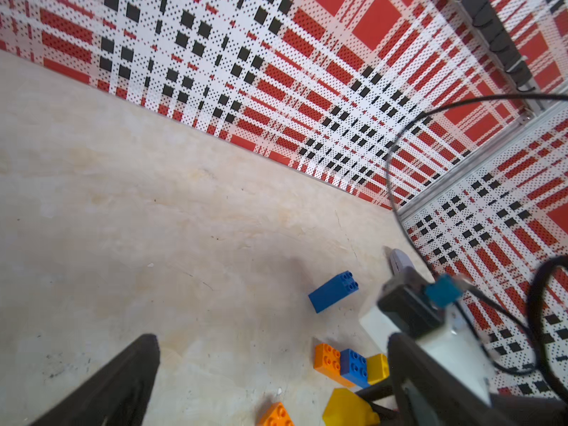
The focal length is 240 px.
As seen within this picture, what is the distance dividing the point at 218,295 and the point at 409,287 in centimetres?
25.1

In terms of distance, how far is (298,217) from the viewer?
545 mm

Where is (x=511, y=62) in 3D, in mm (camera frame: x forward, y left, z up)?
(547, -495, 309)

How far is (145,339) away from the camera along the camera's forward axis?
8.7 cm

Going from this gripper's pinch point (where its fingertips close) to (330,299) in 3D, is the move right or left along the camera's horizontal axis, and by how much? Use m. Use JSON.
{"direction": "right", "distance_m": 0.080}

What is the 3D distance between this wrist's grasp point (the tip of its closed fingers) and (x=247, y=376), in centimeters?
24.3

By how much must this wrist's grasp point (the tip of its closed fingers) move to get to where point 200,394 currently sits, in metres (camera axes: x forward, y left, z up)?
(0.158, 0.085, -0.134)

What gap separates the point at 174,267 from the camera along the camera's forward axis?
31.5 cm

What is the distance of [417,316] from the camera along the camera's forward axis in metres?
0.152

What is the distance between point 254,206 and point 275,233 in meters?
0.066

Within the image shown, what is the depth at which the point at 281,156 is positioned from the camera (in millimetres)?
682

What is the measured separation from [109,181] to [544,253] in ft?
3.231

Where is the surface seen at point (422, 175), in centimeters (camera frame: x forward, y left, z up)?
(84.3, -46.9, 12.0)

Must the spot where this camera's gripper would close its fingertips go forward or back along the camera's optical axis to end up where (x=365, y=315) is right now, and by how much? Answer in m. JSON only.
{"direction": "forward", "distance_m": 0.074}

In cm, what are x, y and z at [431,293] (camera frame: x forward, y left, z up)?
(15.7, -9.2, -4.8)

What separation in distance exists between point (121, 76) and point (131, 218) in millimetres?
301

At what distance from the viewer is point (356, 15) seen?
45.0 centimetres

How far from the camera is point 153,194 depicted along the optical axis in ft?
1.181

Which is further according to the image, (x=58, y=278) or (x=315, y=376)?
(x=315, y=376)

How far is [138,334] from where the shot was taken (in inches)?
9.90

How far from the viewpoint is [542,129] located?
2.306 ft

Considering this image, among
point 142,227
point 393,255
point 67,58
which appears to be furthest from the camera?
point 393,255

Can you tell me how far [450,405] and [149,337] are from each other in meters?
0.098

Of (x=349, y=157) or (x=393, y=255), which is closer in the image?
(x=393, y=255)

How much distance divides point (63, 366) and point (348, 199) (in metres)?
0.687

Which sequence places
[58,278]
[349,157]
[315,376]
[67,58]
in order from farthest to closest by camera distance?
[349,157]
[67,58]
[315,376]
[58,278]
